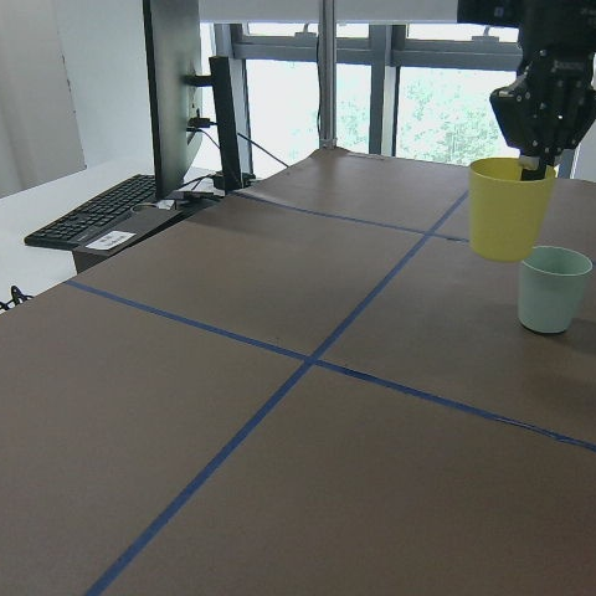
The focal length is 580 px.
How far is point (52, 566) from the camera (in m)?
0.419
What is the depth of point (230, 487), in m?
0.481
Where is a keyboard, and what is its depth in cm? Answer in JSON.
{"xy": [91, 220], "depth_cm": 123.7}
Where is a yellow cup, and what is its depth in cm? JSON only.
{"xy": [508, 204], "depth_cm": 51.2}
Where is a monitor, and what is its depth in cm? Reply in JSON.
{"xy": [171, 21], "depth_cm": 97.7}
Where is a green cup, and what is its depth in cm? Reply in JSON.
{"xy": [555, 273], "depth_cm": 62.6}
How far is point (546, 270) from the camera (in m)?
0.687
